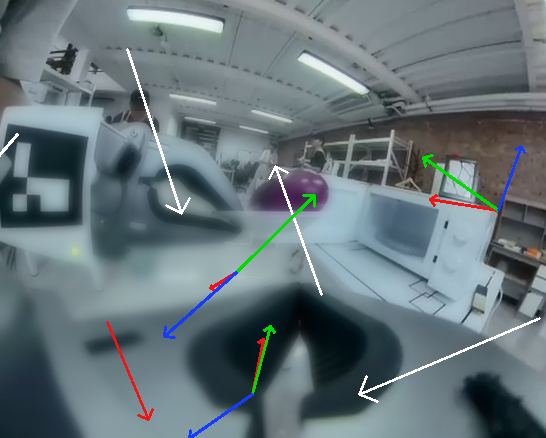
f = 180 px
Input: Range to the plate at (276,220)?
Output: Roughly 12.9 cm.
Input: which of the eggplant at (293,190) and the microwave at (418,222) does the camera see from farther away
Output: The microwave is deeper.
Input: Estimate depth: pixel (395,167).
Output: Looks like 228.7 cm.
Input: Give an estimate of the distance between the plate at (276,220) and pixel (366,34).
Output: approx 258.2 cm
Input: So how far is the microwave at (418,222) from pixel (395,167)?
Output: That's roughly 225.4 cm.
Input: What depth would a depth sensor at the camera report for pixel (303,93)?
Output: Roughly 304.3 cm from the viewpoint.
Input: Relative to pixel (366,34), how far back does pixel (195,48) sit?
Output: 89.7 cm, approximately.
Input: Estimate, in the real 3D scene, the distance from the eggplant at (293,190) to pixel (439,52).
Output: They're about 276.9 cm apart.
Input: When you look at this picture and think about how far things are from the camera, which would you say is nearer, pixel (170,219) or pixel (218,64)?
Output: Pixel (170,219) is in front.
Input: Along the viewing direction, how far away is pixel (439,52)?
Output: 95.6 cm, roughly.
